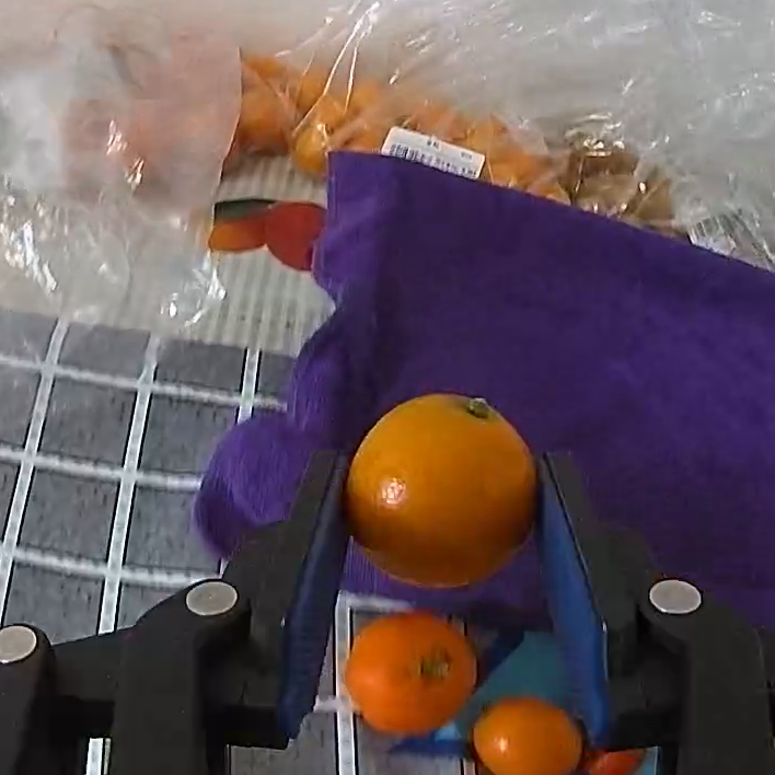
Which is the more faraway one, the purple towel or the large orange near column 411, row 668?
The purple towel.
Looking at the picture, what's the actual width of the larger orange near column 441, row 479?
3.1 centimeters.
